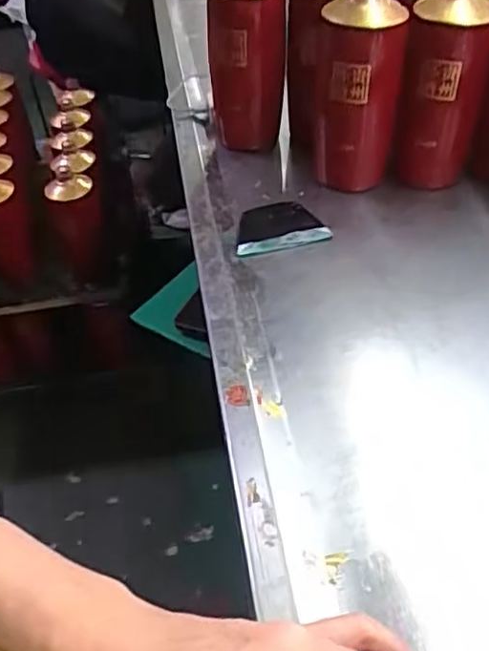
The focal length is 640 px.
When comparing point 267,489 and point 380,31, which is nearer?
point 267,489

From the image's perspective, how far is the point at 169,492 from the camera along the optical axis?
124.1 cm

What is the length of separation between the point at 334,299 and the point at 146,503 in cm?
82.3

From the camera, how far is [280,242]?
602mm

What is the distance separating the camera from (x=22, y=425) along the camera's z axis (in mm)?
1246

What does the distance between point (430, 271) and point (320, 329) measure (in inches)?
4.71

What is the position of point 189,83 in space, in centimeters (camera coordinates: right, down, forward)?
(-7.2, -31.6, 83.2)

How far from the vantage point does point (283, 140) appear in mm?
746

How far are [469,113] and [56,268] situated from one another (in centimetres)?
73.8

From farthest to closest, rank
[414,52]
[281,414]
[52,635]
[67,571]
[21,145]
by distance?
[21,145] > [414,52] > [281,414] > [67,571] > [52,635]

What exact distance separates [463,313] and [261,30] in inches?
16.26

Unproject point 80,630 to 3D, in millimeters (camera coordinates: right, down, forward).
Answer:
(-68, 126, 271)

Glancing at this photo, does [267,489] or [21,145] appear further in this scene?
[21,145]

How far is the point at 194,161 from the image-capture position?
2.444 feet

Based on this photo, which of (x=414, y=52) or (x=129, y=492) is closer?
(x=414, y=52)

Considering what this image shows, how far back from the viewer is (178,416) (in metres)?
1.24

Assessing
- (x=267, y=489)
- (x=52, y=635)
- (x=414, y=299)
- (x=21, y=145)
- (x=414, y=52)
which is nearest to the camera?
(x=52, y=635)

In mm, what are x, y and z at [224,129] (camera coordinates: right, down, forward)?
(-25, -252, 819)

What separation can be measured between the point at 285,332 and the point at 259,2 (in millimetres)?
379

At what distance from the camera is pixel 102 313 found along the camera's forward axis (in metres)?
1.15

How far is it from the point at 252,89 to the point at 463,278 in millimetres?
345

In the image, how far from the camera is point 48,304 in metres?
1.12

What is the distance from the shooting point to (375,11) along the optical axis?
1.889 feet
